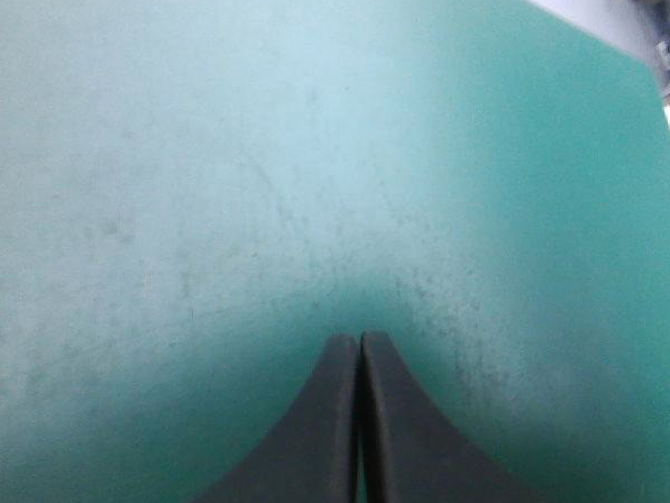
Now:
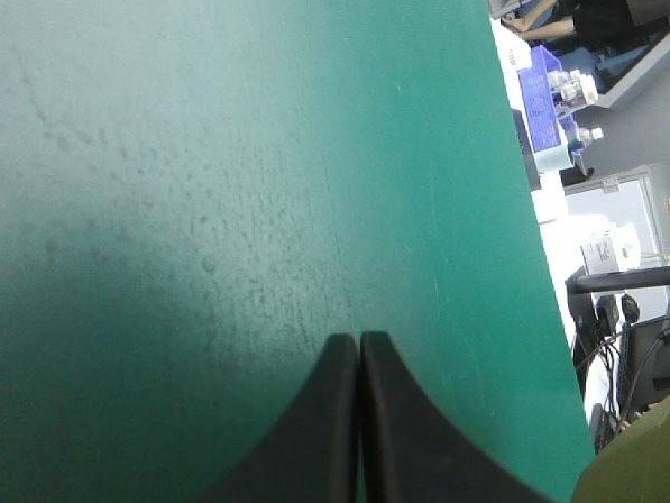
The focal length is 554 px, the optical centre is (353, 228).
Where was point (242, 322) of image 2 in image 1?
[496, 361]
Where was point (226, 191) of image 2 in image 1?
[476, 265]
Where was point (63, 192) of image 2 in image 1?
[395, 264]
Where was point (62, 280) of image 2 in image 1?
[399, 318]
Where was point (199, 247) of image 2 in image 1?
[465, 303]
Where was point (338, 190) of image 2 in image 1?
[549, 265]
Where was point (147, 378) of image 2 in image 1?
[446, 390]
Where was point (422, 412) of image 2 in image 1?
on the gripper
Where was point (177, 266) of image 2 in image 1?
[454, 316]
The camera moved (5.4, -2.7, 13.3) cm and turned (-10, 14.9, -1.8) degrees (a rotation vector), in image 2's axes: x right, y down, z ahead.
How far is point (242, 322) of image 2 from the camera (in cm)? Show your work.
Match in image 1: (496, 361)
Lens distortion: small
Corrected for the turn = (496, 361) rotated by (10, -14.9, 1.8) degrees = (344, 261)
Parallax in x = 344 − 242 = 102 px
Pixels from centre = 344 − 353 = -9 px
Depth = (focal length × move right − pixels from centre × move ahead) / parallax = (554 × 5.4 − (-9) × 13.3) / 102 = (2991.6 − (-119.7)) / 102 = 3111.3 / 102 = 30.5 cm
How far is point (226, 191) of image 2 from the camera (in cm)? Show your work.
Match in image 1: (476, 265)
Lens distortion: small
Corrected for the turn = (476, 265) rotated by (10, -14.9, 1.8) degrees = (330, 169)
Parallax in x = 330 − 226 = 104 px
Pixels from centre = 330 − 353 = -23 px
Depth = (focal length × move right − pixels from centre × move ahead) / parallax = (554 × 5.4 − (-23) × 13.3) / 104 = (2991.6 − (-305.9)) / 104 = 3297.5 / 104 = 31.7 cm
